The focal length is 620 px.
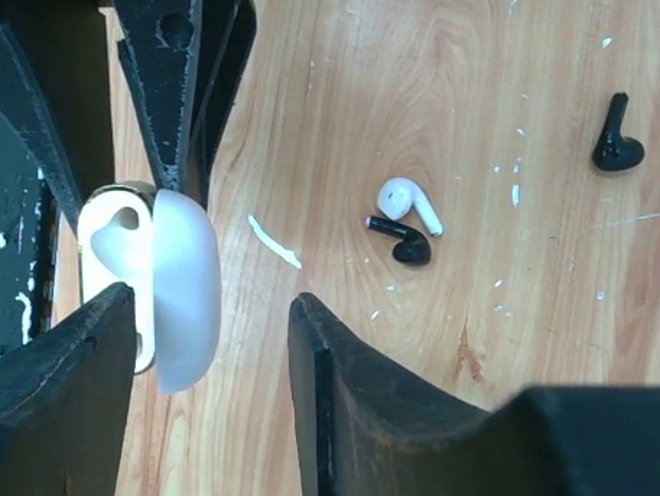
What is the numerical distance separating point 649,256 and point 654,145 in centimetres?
4.5

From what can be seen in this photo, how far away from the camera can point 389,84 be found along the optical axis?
276 mm

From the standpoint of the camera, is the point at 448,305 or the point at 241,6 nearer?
the point at 241,6

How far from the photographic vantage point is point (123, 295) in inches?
5.41

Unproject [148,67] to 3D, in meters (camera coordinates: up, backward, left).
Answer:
(0.040, -0.131, 0.040)

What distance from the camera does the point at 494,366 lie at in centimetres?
28.5

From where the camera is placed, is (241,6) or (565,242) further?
(565,242)

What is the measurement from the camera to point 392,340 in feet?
0.944

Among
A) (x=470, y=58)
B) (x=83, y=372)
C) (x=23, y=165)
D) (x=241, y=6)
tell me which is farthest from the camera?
(x=23, y=165)

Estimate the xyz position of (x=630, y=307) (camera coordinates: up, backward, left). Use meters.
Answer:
(-0.024, -0.277, -0.122)

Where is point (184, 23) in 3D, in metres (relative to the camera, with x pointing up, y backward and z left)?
(0.047, -0.126, 0.031)

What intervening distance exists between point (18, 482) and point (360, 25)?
247mm

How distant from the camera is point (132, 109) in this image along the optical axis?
0.287 m

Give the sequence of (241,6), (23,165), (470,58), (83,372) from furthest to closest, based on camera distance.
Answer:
1. (23,165)
2. (470,58)
3. (241,6)
4. (83,372)

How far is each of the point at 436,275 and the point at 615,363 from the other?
8.0 centimetres

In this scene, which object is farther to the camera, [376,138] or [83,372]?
[376,138]

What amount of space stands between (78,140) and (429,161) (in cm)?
16.2

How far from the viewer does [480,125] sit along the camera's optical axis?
0.274 metres

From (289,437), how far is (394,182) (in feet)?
0.423

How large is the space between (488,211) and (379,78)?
0.244 ft

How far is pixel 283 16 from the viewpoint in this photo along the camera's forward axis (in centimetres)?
27.6

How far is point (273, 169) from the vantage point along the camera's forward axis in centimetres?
28.4

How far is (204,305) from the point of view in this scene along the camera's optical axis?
0.489 ft
